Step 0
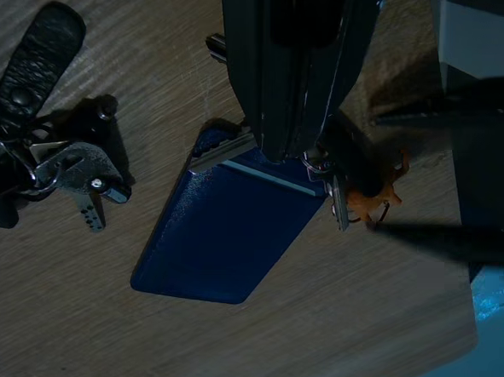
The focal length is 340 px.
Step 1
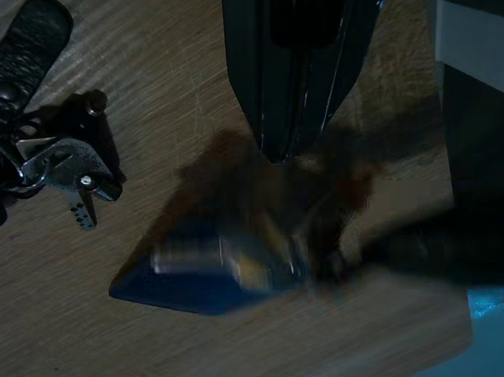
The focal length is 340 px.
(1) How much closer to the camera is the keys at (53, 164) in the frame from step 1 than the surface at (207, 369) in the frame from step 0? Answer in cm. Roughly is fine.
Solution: 13
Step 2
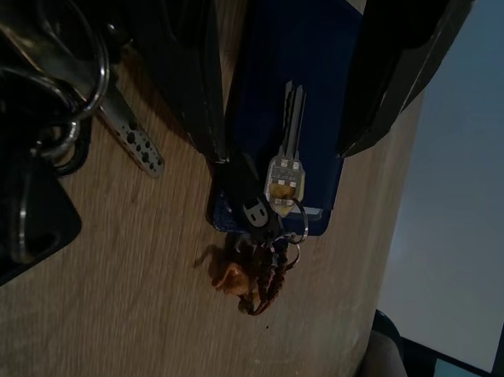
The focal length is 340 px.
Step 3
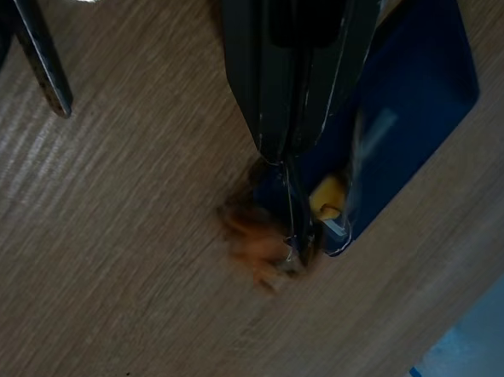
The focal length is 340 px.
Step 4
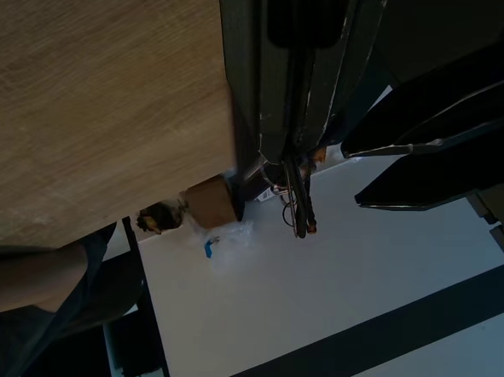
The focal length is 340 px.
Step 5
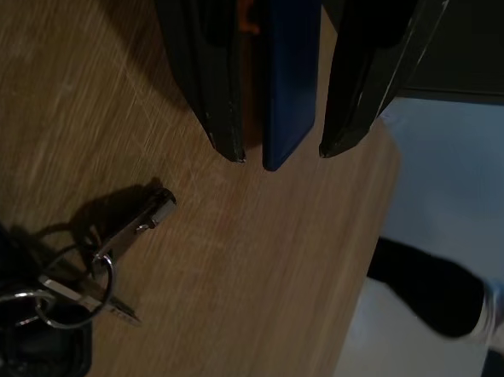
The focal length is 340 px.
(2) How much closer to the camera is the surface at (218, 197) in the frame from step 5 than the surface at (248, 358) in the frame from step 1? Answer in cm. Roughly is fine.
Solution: 11
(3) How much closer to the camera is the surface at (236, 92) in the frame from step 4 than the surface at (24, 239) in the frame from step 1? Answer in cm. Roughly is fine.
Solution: 8
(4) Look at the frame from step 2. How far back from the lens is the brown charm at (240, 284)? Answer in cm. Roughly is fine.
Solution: 14
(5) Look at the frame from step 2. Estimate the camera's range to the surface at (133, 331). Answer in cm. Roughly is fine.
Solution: 11
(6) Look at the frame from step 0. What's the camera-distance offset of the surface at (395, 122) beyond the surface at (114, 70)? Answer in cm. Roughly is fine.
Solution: 3
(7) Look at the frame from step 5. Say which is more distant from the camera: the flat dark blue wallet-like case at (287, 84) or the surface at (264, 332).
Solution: surface at (264, 332)
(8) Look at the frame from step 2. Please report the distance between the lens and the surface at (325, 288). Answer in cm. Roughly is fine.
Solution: 25
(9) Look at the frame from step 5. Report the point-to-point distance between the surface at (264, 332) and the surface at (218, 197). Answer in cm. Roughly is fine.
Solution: 11
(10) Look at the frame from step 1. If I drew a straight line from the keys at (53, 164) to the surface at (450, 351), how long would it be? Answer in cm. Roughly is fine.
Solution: 39
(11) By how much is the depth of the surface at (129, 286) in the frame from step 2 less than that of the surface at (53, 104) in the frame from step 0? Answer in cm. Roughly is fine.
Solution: 2
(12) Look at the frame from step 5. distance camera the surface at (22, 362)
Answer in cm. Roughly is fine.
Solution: 8
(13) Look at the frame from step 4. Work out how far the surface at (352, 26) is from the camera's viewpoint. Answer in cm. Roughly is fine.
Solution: 6
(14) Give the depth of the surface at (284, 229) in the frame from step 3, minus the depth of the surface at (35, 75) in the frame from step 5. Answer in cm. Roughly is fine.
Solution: 6
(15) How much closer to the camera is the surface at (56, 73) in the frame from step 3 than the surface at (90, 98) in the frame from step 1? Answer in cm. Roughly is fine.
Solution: 4
